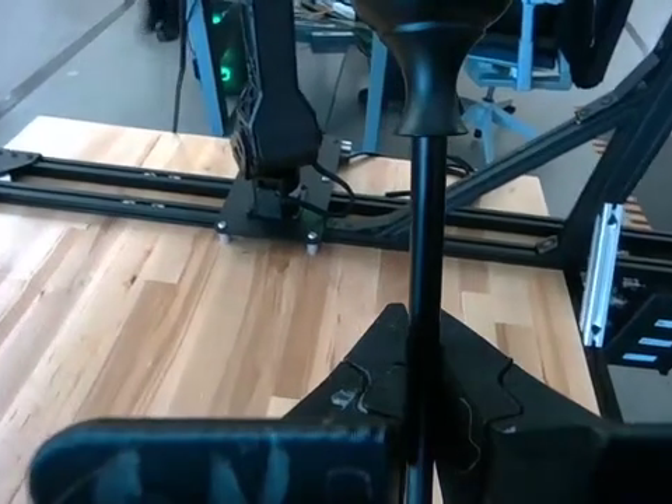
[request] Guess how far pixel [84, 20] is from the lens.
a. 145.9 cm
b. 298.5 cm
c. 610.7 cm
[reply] b
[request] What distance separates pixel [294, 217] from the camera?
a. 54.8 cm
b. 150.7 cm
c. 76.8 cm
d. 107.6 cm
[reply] a
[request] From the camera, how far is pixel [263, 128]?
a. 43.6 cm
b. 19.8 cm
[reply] a
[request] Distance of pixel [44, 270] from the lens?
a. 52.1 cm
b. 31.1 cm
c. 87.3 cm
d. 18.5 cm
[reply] a
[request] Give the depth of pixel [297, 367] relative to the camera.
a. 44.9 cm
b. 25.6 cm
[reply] a
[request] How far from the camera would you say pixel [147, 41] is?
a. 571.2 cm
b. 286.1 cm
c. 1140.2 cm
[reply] b
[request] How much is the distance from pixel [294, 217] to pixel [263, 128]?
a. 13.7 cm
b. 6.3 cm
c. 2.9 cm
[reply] a
